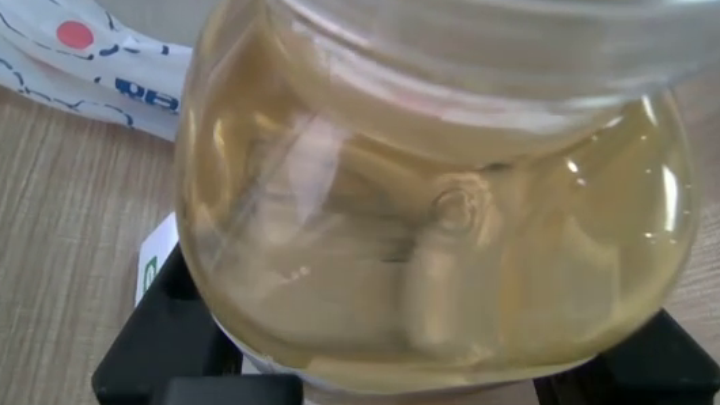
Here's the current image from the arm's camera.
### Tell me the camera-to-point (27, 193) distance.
The estimated depth of point (27, 193) from the camera is 186 millimetres.

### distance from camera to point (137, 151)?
Relative to the camera, point (137, 151) sits at a depth of 226 millimetres.

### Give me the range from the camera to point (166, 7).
The range from the camera to point (166, 7) is 283 millimetres.

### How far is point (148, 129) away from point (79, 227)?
In the real scene, point (148, 129) and point (79, 227) are separated by 63 millimetres, point to point.

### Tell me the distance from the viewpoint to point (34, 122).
Looking through the camera, point (34, 122) is about 200 millimetres away.

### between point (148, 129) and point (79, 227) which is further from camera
Of point (148, 129) and point (79, 227), the more distant from the viewpoint is point (148, 129).

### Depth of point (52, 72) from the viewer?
The depth of point (52, 72) is 193 millimetres.

